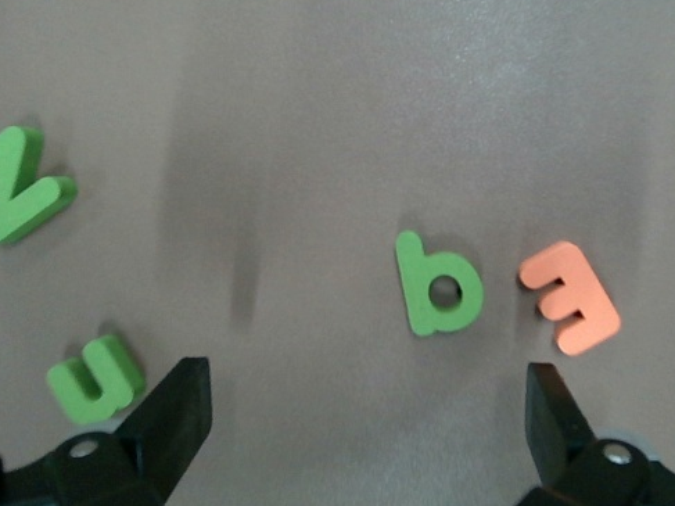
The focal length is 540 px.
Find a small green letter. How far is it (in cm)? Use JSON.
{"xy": [419, 269], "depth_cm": 16.8}
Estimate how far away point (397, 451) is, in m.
0.176
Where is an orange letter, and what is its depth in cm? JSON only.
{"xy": [560, 262], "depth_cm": 16.7}
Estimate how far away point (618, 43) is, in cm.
17.2
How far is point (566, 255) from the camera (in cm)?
16.7
